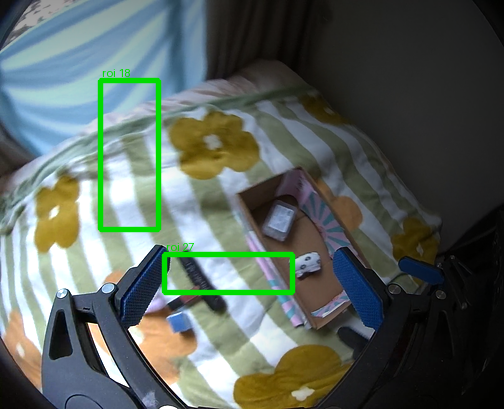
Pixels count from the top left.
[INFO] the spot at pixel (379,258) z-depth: 16.9 inches
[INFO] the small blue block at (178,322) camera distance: 12.0 inches
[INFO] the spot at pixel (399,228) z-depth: 19.2 inches
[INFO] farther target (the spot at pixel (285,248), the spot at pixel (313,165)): the spot at pixel (313,165)
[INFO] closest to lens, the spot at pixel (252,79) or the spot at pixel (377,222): the spot at pixel (377,222)
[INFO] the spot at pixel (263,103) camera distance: 27.0 inches
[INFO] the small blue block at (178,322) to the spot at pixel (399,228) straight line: 26.1 inches
